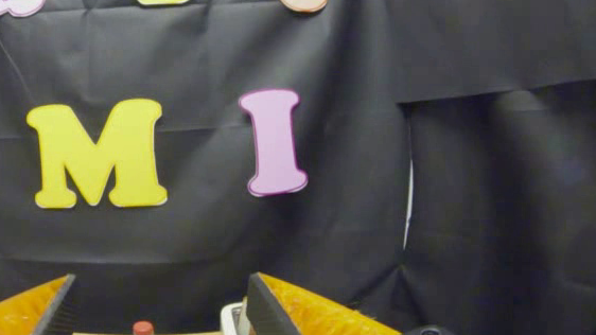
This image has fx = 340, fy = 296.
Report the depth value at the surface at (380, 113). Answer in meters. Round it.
0.97 meters from the camera.
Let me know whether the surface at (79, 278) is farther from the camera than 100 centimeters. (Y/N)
N
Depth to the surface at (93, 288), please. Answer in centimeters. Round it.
The depth is 72 centimeters.
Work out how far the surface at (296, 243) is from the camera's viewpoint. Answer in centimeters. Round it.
94 centimeters from the camera.
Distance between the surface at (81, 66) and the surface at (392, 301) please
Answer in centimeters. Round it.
The distance is about 123 centimeters.
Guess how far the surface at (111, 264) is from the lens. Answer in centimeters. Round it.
Roughly 74 centimeters.
